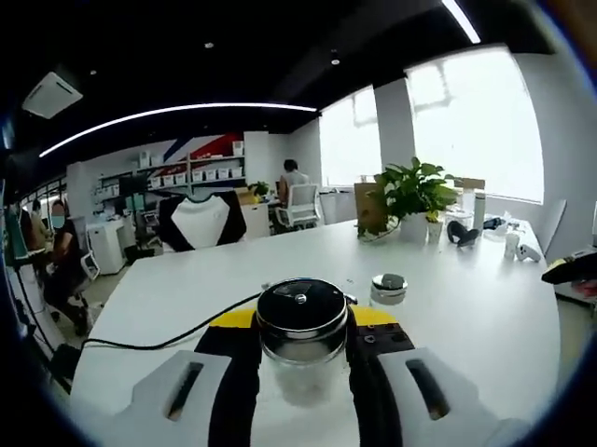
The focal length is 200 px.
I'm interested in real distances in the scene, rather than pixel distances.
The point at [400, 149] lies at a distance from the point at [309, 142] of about 8.5 feet.
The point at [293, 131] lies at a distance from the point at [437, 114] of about 13.1 feet.
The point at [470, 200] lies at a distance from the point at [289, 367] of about 6.0 feet.
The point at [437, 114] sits 5.7 feet from the camera.
